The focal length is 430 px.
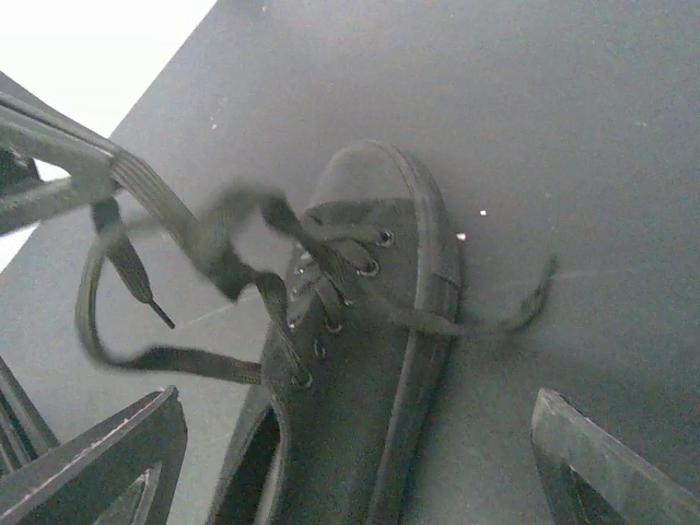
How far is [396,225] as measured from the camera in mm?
203

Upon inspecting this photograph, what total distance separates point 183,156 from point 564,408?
46.1cm

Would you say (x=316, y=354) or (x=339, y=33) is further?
(x=339, y=33)

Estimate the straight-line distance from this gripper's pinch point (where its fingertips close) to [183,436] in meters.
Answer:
0.04

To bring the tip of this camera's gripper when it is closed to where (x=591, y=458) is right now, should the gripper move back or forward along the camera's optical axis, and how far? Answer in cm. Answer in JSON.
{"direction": "back", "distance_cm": 2.5}

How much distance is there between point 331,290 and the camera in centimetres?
19.0

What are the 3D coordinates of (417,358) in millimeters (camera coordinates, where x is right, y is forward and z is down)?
(30, 179, 39)

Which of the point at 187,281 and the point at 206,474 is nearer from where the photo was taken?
the point at 206,474

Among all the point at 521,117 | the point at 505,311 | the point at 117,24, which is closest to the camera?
the point at 505,311

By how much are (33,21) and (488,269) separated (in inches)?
28.78

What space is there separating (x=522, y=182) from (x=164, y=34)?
2.409 ft

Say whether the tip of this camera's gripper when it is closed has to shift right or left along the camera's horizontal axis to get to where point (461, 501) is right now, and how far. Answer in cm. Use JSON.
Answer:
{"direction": "right", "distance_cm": 4.2}

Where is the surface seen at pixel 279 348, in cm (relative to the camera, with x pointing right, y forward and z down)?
(-2.6, 17.2, 3.4)

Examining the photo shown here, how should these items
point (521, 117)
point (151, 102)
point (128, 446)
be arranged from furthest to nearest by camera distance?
point (151, 102) → point (521, 117) → point (128, 446)

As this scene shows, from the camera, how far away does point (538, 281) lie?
0.641ft

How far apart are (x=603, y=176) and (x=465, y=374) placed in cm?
11.7

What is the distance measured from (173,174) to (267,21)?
0.25 metres

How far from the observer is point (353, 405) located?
16.7 centimetres

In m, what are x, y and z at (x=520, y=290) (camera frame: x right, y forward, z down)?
(0.081, 0.198, 0.012)

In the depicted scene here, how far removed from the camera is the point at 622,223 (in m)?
0.19

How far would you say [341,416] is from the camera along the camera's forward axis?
6.45 inches

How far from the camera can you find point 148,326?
13.06 inches

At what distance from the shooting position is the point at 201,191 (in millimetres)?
399

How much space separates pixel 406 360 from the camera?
0.18 m

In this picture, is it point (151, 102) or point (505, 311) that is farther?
point (151, 102)

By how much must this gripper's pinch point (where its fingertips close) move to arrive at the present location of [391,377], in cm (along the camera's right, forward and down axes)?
(1.6, 7.7, 1.3)

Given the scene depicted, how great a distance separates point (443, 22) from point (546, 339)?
0.28 metres
